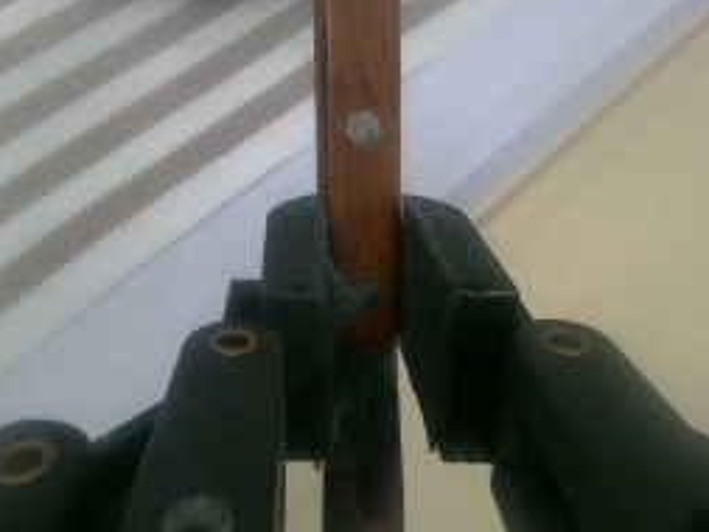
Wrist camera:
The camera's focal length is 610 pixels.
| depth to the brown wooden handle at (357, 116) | 10 centimetres |
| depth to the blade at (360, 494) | 10 centimetres |
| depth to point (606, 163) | 23 centimetres |
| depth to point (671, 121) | 25 centimetres |
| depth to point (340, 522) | 10 centimetres |
